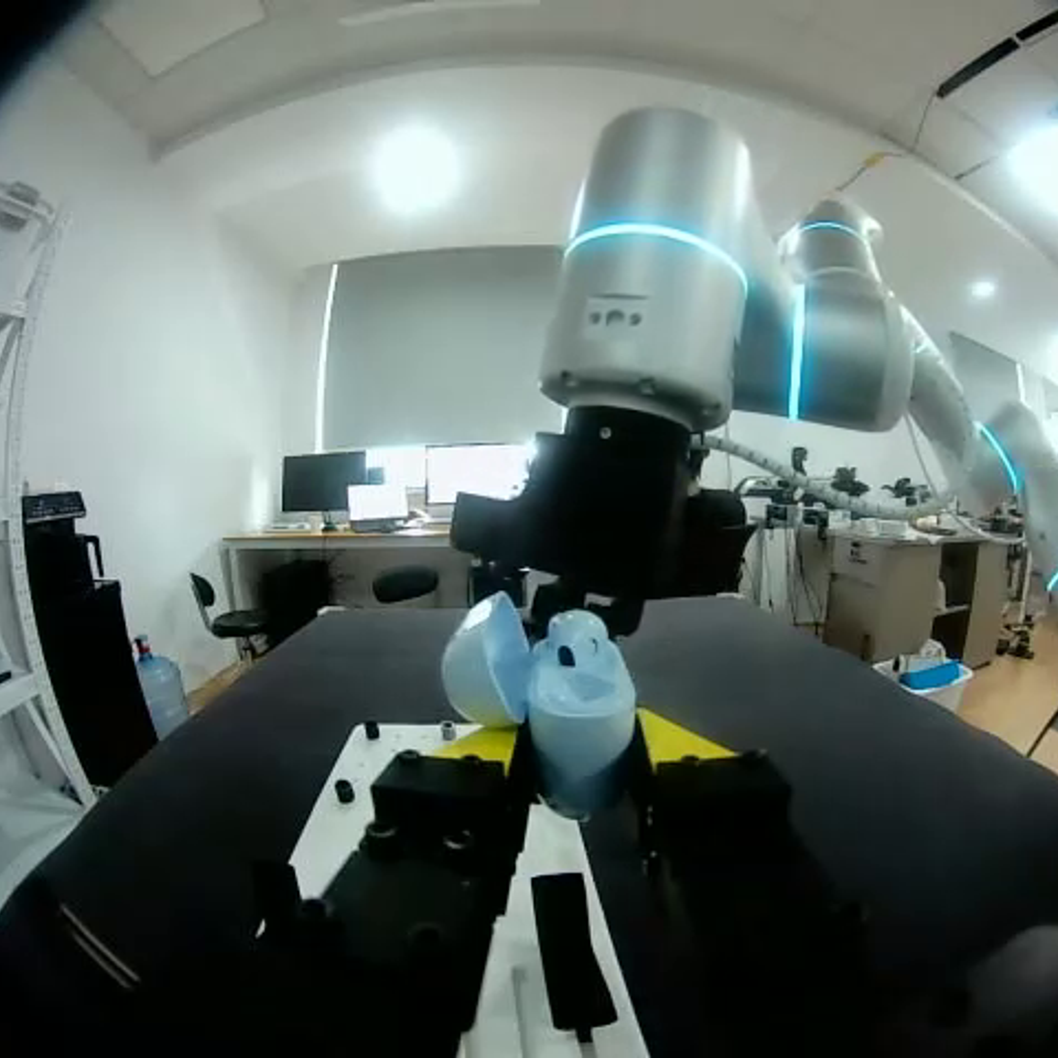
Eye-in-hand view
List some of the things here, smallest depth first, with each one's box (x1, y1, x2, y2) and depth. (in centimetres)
grey cabinet: [824, 533, 939, 661], 146.7 cm
black office chair: [190, 573, 267, 659], 150.5 cm
black office chair: [373, 564, 439, 604], 177.2 cm
computer monitor: [348, 483, 408, 522], 215.8 cm
computer monitor: [282, 450, 366, 514], 226.6 cm
computer monitor: [425, 443, 531, 505], 232.2 cm

